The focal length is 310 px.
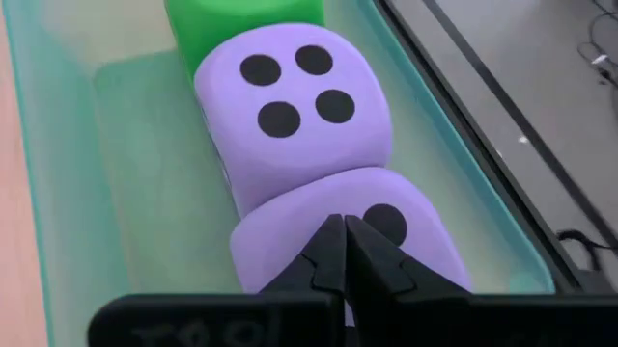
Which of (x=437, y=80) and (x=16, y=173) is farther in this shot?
(x=437, y=80)

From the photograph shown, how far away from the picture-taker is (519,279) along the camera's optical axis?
183 millimetres

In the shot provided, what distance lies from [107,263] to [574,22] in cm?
220.1

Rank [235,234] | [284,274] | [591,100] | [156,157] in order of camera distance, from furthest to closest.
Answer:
1. [591,100]
2. [156,157]
3. [235,234]
4. [284,274]

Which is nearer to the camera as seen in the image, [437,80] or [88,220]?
[88,220]

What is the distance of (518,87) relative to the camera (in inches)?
55.96

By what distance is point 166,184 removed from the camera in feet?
0.55

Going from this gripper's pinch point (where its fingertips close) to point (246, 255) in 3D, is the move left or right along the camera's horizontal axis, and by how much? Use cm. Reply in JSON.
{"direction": "left", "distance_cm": 3.1}

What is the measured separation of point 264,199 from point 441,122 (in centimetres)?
14.4

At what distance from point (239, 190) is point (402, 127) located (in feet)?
0.41

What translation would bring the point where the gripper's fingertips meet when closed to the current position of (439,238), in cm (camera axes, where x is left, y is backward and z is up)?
(-3.4, -0.1, -0.3)

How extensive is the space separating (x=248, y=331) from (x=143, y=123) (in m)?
0.17

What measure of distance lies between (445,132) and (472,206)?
0.165 ft

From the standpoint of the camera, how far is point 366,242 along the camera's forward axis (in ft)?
0.27

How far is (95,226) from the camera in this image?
5.96 inches

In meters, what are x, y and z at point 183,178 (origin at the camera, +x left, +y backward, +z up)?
(0.069, -0.171, -0.001)

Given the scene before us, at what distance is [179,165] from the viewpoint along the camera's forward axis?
173mm

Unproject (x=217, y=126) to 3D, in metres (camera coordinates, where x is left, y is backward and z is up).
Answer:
(0.034, -0.116, 0.018)

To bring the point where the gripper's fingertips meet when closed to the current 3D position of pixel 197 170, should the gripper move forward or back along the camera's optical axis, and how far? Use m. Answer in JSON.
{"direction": "forward", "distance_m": 0.064}

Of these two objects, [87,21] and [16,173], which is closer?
[16,173]

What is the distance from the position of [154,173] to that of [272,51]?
93 millimetres

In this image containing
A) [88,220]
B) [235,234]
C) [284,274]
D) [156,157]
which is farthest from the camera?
[156,157]

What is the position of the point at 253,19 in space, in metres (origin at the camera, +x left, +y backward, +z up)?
(0.027, -0.145, 0.072)

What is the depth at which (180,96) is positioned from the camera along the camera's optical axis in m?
0.18

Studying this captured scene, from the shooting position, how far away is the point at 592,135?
4.579 feet

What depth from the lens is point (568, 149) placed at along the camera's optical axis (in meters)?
1.36

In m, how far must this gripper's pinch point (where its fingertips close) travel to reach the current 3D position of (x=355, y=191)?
0.01
